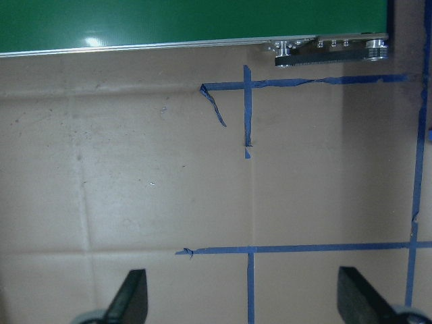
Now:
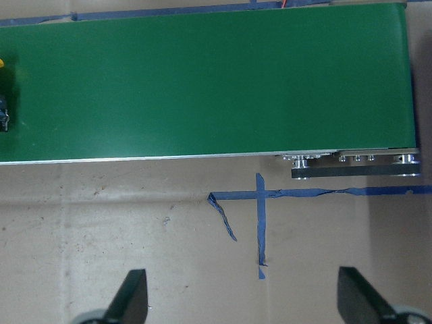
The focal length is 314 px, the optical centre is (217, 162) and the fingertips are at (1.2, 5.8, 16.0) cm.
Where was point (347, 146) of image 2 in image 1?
[326, 31]
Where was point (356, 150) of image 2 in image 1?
[333, 35]
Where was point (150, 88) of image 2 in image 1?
out of view
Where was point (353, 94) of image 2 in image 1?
out of view
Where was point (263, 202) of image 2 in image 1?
[250, 92]
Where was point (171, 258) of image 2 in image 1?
[169, 143]
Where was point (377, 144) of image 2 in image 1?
[352, 28]
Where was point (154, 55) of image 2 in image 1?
out of view
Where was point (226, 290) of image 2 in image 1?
[217, 168]
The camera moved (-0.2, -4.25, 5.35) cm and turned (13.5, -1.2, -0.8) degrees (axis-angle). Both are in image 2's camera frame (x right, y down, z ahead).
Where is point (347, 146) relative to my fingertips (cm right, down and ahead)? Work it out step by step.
In image 1: (326, 31)
Lens distortion: small
Corrected for the turn = (326, 31) rotated by (-13.5, 1.2, 0.8) degrees = (327, 112)
Shift in y = 112 − 146 = -34 px
Pixels from centre = 112 − 162 = -50 px
Depth = (focal length × move down − pixels from centre × move ahead) ÷ shift = (314 × (-4.25) − (-50) × 5.35) ÷ (-34) = (-1334.5 − (-267.5)) ÷ (-34) = -1067 ÷ (-34) = 31.4 cm
Right of the camera = (x − centre x) × depth ÷ focal length = (347 − 217) × 31.4 ÷ 314 = 13.0 cm
Down from the camera = (y − centre y) × depth ÷ focal length = (146 − 162) × 31.4 ÷ 314 = -1.6 cm
From the fingertips = (right, down, depth) − fingertips = (13.0, -1.6, 31.4) − (1.2, 5.8, 16.0) = (11.8, -7.4, 15.4) cm
Is that point where the fingertips would close? no
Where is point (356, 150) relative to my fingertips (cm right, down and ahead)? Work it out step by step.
In image 1: (333, 35)
Lens distortion: small
Corrected for the turn = (333, 35) rotated by (-13.5, 1.2, 0.8) degrees = (334, 116)
Shift in y = 116 − 150 = -34 px
Pixels from centre = 116 − 162 = -46 px
Depth = (focal length × move down − pixels from centre × move ahead) ÷ shift = (314 × (-4.25) − (-46) × 5.35) ÷ (-34) = (-1334.5 − (-246.1)) ÷ (-34) = -1088.4 ÷ (-34) = 32.0 cm
Right of the camera = (x − centre x) × depth ÷ focal length = (356 − 217) × 32.0 ÷ 314 = 14.2 cm
Down from the camera = (y − centre y) × depth ÷ focal length = (150 − 162) × 32.0 ÷ 314 = -1.2 cm
From the fingertips = (right, down, depth) − fingertips = (14.2, -1.2, 32.0) − (1.2, 5.8, 16.0) = (13.0, -7.0, 16.0) cm
Is that point where the fingertips would close? no
